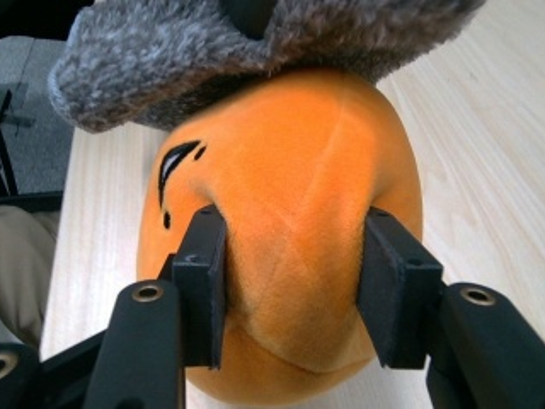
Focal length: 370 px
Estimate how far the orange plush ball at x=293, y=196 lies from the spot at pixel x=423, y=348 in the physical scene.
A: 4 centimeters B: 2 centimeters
A
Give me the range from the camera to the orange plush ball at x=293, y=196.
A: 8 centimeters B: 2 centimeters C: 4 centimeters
A
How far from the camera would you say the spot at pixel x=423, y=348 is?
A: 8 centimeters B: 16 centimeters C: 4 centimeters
A
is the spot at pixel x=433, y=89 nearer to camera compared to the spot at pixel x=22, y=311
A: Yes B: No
B
